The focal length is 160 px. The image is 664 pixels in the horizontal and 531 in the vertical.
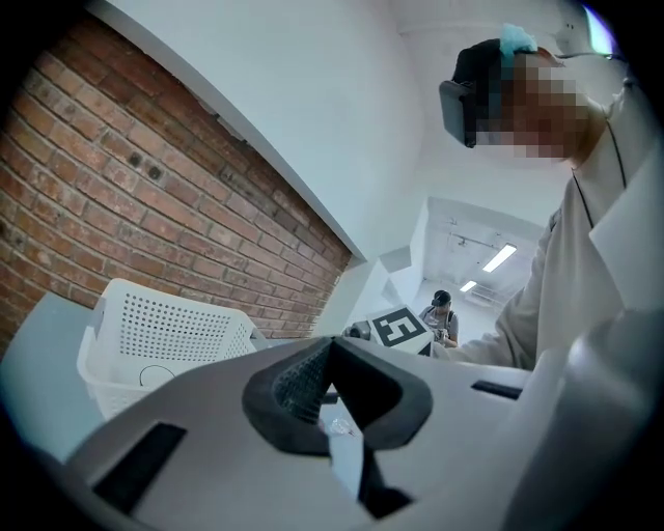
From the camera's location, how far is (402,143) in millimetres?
900

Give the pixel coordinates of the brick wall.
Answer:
[145,197]

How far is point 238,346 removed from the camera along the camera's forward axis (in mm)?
378

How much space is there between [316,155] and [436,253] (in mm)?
4293

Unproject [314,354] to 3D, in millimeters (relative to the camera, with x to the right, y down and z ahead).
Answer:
(-9, 54, 84)

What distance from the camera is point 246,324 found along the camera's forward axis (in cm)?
39.6

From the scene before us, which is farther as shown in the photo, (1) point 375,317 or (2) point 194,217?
(2) point 194,217

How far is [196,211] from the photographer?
0.37m

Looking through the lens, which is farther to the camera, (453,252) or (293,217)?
(453,252)

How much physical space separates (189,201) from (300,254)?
501mm

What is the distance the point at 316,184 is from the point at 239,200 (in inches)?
10.64

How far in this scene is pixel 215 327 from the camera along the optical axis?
0.37m

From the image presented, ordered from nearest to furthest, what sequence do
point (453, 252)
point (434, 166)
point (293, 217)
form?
point (293, 217) < point (434, 166) < point (453, 252)

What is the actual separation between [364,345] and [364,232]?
2.701ft

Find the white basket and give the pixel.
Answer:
[167, 337]

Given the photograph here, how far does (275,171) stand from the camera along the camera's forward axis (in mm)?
513

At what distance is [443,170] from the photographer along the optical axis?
3.492 feet

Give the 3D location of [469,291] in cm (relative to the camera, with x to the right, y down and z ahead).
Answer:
(495.1, 103.7, 444.7)

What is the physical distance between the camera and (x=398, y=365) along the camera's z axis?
0.221 ft
